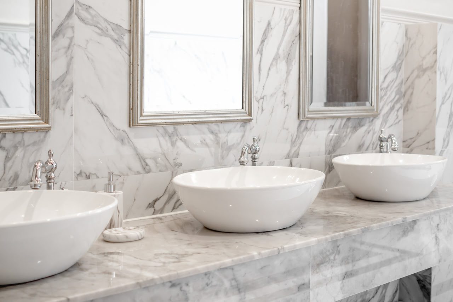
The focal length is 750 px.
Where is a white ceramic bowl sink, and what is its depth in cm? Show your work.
Position in the image: (249, 196)
Edge pixels: (181, 199), (318, 192)
Apparent size = sqrt((318 - 181)^2 + (199 - 192)^2) = 137 px
Actual size ≈ 38.8 cm
Depth = focal length * actual size / apparent size = 750 * 38.8 / 137 = 212.4 cm
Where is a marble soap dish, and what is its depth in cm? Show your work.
Position in the image: (123, 234)
Edge pixels: (102, 235), (144, 233)
Apparent size = sqrt((144 - 102)^2 + (235 - 233)^2) = 42 px
Actual size ≈ 11.6 cm
Depth = focal length * actual size / apparent size = 750 * 11.6 / 42 = 207.1 cm
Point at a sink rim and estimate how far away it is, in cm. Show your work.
Position in the image: (277, 186)
Edge pixels: (171, 180), (325, 175)
Apparent size = sqrt((325 - 171)^2 + (180 - 175)^2) = 154 px
Actual size ≈ 44.4 cm
Depth = focal length * actual size / apparent size = 750 * 44.4 / 154 = 216.2 cm
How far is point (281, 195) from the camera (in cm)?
207.2
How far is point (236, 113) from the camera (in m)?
2.536
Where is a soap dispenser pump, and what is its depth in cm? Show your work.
Position in the image: (119, 197)
Edge pixels: (110, 172), (117, 227)
Apparent size = sqrt((117 - 110)^2 + (227 - 172)^2) = 55 px
Actual size ≈ 16.1 cm
Depth = focal length * actual size / apparent size = 750 * 16.1 / 55 = 219.5 cm
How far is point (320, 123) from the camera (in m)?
2.836
